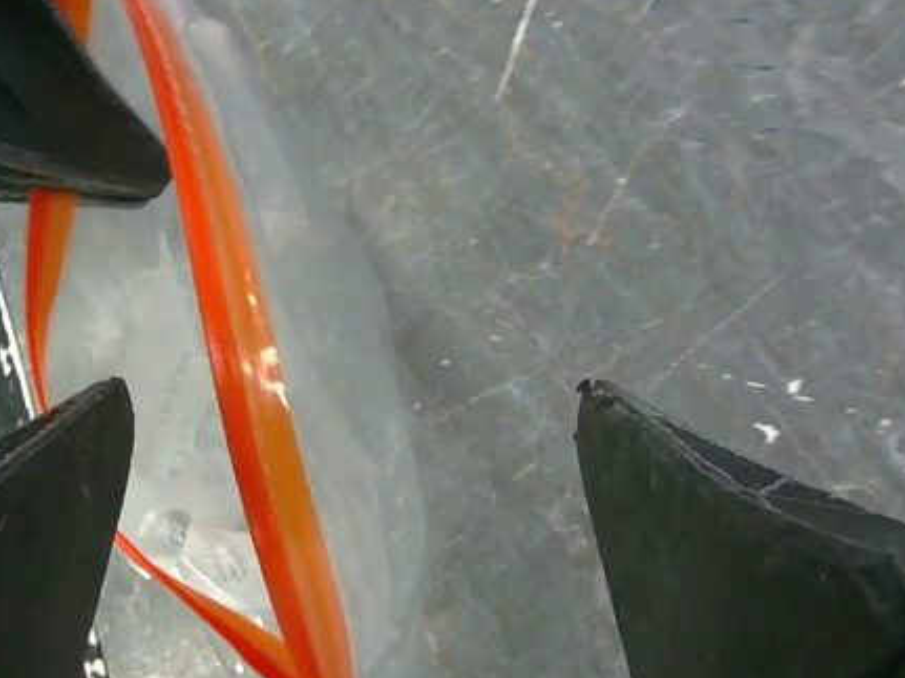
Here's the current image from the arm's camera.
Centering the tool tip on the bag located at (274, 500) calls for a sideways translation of 1.5 centimeters left.
